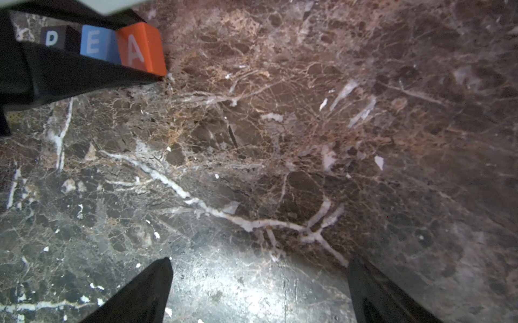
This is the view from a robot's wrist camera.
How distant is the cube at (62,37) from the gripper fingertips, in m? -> Estimated at 0.235m.
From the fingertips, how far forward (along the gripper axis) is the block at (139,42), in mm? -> 90mm ahead.
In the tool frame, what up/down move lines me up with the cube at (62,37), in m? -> The up/down offset of the cube at (62,37) from the tool axis, in gripper coordinates, is 0.111m up.
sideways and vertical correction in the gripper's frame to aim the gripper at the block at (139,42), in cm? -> It's 8.5cm left and 10.4cm up in the gripper's frame.
